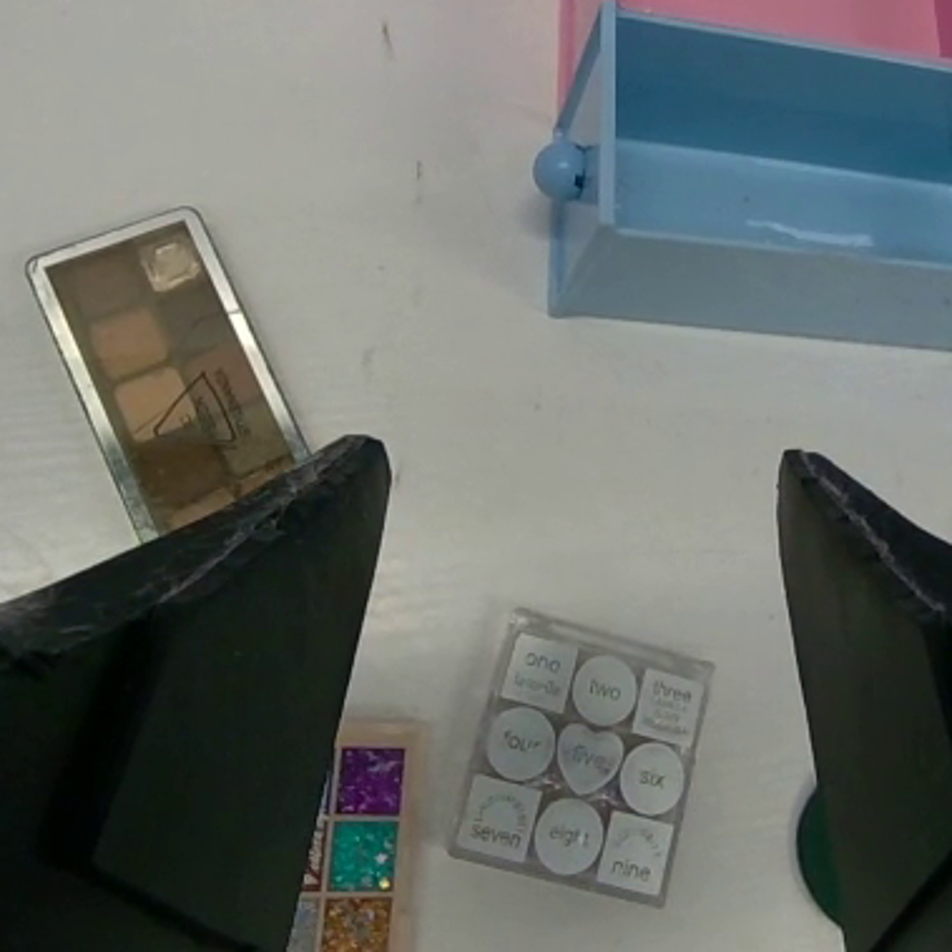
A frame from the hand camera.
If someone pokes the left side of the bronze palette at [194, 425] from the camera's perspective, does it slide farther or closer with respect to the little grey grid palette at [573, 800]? closer
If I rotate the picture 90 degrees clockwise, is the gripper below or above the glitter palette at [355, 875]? below
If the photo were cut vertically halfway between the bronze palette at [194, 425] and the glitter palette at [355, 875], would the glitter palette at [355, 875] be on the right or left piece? right
